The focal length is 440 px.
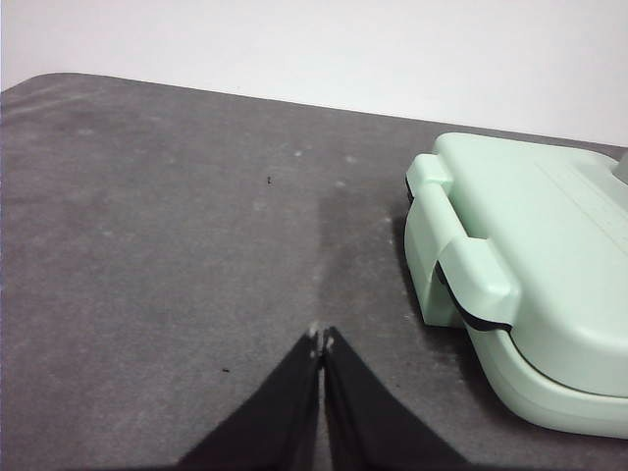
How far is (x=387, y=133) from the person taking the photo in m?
0.637

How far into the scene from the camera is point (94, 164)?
44.1 cm

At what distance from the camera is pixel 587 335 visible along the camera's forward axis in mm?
196

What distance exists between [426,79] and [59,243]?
554mm

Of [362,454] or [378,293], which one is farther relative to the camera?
[378,293]

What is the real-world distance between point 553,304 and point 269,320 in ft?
0.549

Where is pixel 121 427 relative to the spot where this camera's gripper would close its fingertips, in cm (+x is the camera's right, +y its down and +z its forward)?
(-9.9, 6.4, 9.6)

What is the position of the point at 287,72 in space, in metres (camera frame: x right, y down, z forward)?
(-0.050, -0.247, 0.672)

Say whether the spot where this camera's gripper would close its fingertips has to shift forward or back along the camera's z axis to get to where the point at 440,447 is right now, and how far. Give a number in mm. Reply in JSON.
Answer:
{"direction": "back", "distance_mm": 53}

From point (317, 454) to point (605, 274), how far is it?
0.565 feet

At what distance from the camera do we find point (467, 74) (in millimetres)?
677

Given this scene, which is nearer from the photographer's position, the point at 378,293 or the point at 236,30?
the point at 378,293

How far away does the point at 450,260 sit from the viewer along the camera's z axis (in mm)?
255

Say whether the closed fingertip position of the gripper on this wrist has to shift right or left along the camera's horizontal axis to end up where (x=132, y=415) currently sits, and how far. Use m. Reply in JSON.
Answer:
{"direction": "left", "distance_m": 0.096}

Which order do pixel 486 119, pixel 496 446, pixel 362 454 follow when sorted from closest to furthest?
pixel 362 454 → pixel 496 446 → pixel 486 119

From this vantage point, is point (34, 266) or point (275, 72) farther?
point (275, 72)

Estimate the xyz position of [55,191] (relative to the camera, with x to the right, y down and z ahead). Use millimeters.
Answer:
(-231, -38, 389)

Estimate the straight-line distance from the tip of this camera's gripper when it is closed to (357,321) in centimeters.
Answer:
18.4

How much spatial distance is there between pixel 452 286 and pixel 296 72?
51.7cm

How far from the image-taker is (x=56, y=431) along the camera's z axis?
0.213m

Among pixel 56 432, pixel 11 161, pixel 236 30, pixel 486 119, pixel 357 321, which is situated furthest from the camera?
pixel 486 119

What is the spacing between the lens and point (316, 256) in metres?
0.361

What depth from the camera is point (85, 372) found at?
24.2 cm

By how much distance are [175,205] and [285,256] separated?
0.386ft

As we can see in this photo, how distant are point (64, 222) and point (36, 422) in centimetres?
18.3

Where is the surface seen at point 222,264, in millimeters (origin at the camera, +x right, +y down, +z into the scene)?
(-75, 22, 335)

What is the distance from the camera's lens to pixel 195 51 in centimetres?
65.5
